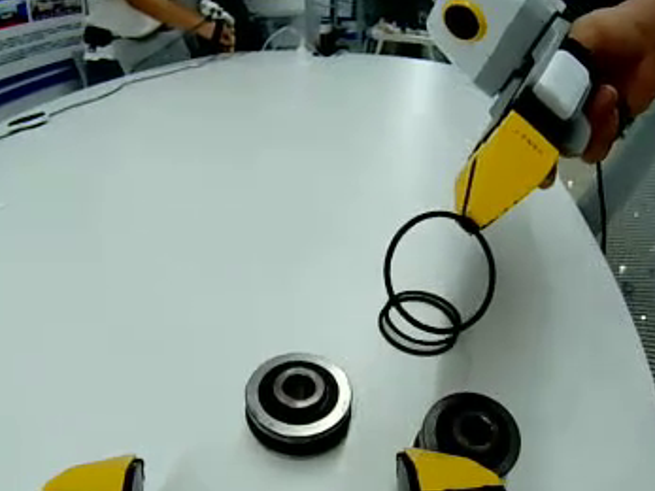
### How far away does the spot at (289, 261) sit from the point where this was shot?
About 0.252 m.

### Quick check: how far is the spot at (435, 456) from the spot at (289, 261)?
About 0.169 m.

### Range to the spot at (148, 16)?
About 1.178 m.

